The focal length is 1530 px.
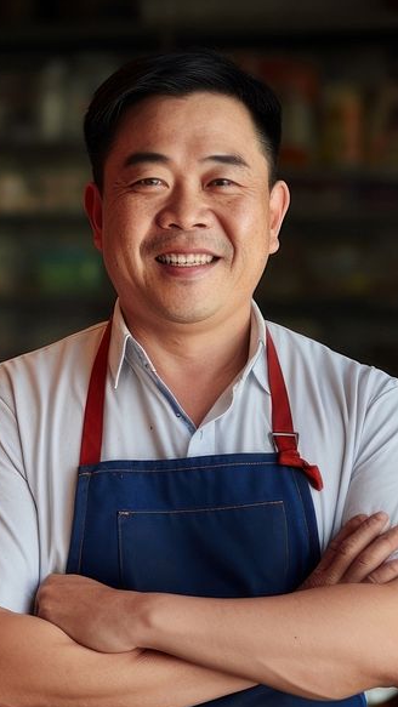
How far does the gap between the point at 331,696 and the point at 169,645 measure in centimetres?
20

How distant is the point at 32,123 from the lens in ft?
21.5

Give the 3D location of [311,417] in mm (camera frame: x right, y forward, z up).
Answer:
(140, 1911, -80)

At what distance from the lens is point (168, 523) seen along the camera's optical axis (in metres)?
1.83

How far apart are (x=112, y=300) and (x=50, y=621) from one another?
4.87 metres

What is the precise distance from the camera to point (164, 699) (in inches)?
68.5

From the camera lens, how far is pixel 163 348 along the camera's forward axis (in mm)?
1943

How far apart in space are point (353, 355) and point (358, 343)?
0.21ft

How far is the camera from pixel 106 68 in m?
6.48

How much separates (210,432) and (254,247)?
23cm

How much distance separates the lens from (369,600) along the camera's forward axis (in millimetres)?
1751

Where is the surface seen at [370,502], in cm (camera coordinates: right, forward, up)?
(21, 186, -18)

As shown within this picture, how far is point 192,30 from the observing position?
6169 mm

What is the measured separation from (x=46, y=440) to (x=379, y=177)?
4412 mm

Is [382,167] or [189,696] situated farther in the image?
[382,167]

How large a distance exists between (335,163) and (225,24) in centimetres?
71

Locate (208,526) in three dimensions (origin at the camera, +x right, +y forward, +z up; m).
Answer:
(0.01, 1.83, -0.21)

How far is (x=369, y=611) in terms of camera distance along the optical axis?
5.72 feet

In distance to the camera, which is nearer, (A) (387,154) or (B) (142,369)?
(B) (142,369)

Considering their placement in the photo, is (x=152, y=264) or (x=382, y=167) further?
(x=382, y=167)

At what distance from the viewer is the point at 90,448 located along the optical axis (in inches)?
74.0
